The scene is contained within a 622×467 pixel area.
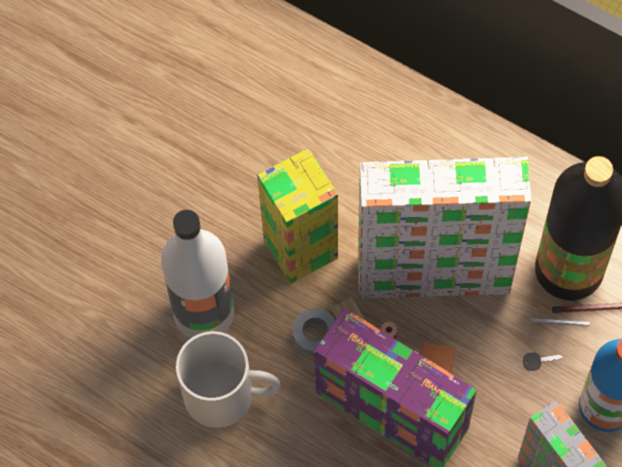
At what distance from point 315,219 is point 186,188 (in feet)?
0.870

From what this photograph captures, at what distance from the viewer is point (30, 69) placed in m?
2.621

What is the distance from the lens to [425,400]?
2.274 m

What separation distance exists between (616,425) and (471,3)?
57.2cm

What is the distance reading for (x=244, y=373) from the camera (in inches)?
96.14

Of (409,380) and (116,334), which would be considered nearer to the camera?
(409,380)

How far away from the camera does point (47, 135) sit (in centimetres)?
258.5

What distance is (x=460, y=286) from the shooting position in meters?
2.464

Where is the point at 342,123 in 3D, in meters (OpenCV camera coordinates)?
(0.041, -0.144, 2.586)

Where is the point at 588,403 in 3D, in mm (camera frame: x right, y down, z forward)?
(332, 203, 2377)

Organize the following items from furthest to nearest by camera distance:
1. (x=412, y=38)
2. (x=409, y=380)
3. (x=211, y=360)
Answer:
1. (x=412, y=38)
2. (x=211, y=360)
3. (x=409, y=380)

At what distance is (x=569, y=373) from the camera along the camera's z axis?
2455 millimetres

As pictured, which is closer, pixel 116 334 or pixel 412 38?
pixel 116 334

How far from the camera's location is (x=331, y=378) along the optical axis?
2353 mm

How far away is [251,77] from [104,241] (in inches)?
11.64

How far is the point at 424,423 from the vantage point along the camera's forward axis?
89.71 inches

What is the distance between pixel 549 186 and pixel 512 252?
8.52 inches

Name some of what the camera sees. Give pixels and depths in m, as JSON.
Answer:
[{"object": "box", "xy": [393, 389], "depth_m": 2.280}, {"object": "bottle", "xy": [580, 230], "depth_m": 2.276}]
